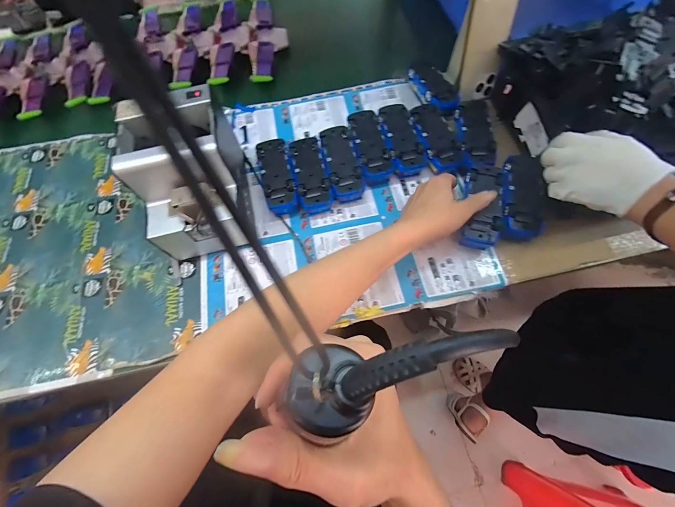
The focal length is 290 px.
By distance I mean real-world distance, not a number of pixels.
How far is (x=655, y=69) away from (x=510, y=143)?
182 millimetres

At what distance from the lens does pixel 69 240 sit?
0.479m

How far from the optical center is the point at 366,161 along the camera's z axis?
461 mm

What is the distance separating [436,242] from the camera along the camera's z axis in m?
0.437

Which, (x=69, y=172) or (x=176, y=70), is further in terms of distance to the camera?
(x=176, y=70)

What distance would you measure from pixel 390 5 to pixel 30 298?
3.447 ft

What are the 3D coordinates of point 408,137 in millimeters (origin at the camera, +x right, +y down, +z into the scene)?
(118, -190, 476)

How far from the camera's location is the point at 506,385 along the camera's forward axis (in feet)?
2.438

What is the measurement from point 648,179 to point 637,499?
3.602ft

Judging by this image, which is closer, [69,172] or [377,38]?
[69,172]

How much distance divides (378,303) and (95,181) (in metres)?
0.544

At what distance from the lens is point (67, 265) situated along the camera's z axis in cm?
46.1

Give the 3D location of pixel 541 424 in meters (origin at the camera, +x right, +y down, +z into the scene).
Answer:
(0.405, 0.336, 0.573)

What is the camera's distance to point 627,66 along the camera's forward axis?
1.191 ft

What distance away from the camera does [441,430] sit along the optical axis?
0.972m

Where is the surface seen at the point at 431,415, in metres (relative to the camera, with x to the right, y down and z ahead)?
(0.328, 0.560, 1.007)

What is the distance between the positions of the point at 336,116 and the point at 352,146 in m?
0.124

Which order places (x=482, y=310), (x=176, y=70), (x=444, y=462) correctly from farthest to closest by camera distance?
(x=482, y=310) → (x=444, y=462) → (x=176, y=70)

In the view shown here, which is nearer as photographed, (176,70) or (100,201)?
(100,201)

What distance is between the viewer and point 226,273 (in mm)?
437

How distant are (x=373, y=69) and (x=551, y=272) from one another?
813 millimetres

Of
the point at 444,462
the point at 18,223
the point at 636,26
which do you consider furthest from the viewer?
the point at 444,462

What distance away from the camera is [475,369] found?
1.017m
